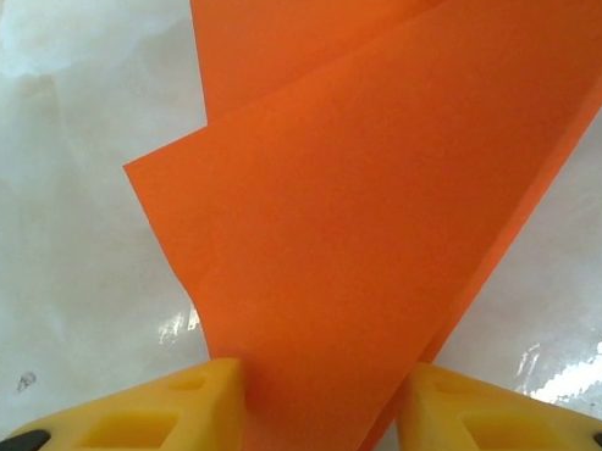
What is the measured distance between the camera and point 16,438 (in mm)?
65

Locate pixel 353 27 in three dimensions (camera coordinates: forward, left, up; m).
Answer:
(0.093, -0.010, 0.039)

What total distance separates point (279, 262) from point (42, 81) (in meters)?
0.079

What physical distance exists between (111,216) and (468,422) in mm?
90

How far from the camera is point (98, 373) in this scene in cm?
11.9

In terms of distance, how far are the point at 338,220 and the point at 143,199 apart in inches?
1.99

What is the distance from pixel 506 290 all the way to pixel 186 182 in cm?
7.3

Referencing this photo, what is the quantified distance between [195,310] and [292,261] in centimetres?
3.2

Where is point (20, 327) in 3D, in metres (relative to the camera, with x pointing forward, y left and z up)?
(0.123, 0.070, -0.026)

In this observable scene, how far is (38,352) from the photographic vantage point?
122 millimetres

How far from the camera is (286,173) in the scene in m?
0.097

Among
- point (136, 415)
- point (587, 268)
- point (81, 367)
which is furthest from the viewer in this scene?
point (81, 367)

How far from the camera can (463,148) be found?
3.28 inches

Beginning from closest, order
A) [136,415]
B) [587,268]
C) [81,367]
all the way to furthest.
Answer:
[136,415]
[587,268]
[81,367]

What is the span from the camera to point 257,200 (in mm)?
99

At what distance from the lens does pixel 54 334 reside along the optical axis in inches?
4.77

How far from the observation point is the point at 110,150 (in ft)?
0.385

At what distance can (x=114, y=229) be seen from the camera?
0.118 metres

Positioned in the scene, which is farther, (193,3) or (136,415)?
(193,3)

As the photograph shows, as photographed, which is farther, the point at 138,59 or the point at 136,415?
the point at 138,59

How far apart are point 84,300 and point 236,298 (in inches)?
1.73

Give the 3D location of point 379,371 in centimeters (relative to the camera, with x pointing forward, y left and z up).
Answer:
(8.9, -1.5, -2.7)

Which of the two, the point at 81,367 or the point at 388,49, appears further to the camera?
the point at 81,367
